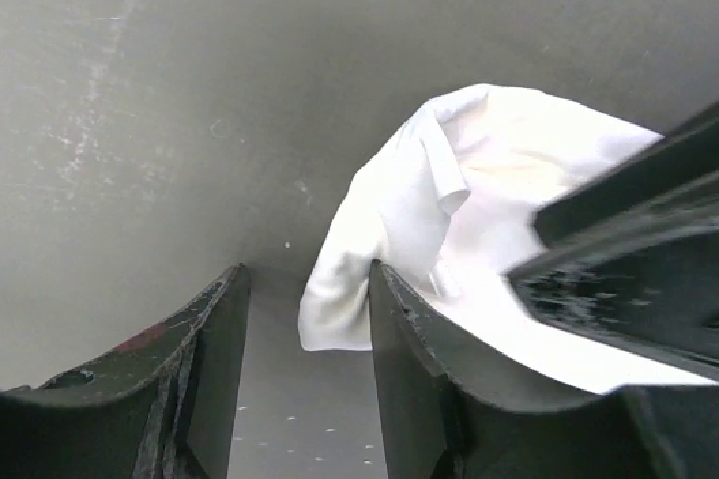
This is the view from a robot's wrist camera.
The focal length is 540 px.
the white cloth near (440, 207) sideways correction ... 1.4 in to the right
